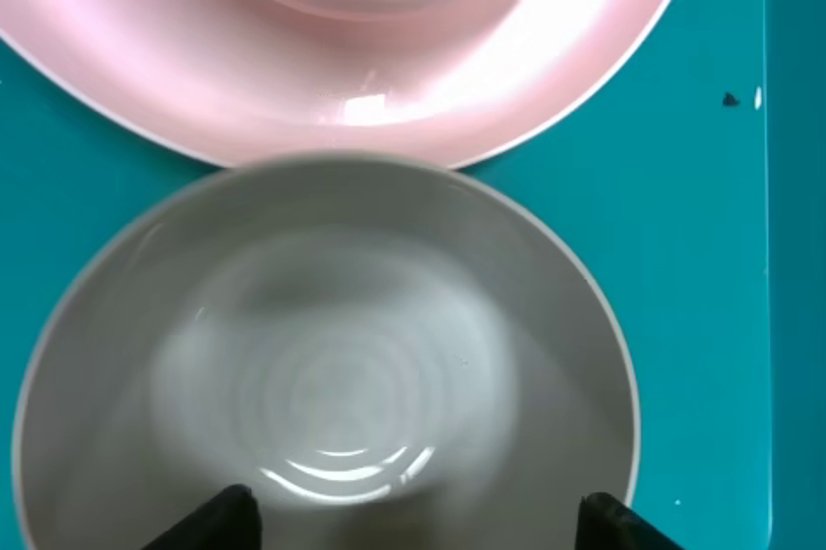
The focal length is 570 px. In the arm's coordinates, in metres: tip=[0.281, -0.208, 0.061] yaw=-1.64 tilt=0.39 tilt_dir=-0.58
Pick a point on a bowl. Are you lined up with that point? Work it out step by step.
Bowl: pixel (332, 341)
Where the gripper would land: (371, 410)
Error right in the image ≈ -0.011 m
Error up in the image ≈ 0.020 m
Image right, in the arm's axes = (cos(yaw), sin(yaw)) = (cos(-1.64), sin(-1.64)) = (-0.069, -0.998)
Image up, in the arm's axes = (-sin(yaw), cos(yaw)) = (0.998, -0.069)
Move = error right × image right + error up × image up = -0.011 × (-0.069, -0.998) + 0.020 × (0.998, -0.069) = (0.021, 0.010) m
New position = tip + move = (0.281, -0.208) + (0.021, 0.010) = (0.302, -0.198) m
Distance to move = √(0.021² + 0.010²) = 0.023 m
Lined up (within 0.02 m)? 0.023 ≥ 0.02, so no
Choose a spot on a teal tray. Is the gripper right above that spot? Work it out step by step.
Teal tray: pixel (688, 189)
Where the gripper would land: (371, 410)
Error right in the image ≈ 0.095 m
Error up in the image ≈ 0.064 m
Image right, in the arm's axes = (cos(yaw), sin(yaw)) = (cos(-1.64), sin(-1.64)) = (-0.069, -0.998)
Image up, in the arm's axes = (-sin(yaw), cos(yaw)) = (0.998, -0.069)
Move = error right × image right + error up × image up = 0.095 × (-0.069, -0.998) + 0.064 × (0.998, -0.069) = (0.057, -0.099) m
New position = tip + move = (0.281, -0.208) + (0.057, -0.099) = (0.338, -0.307) m
Distance to move = √(0.057² + (-0.099)²) = 0.114 m
Lined up (within 0.02 m)? 0.114 ≥ 0.02, so no
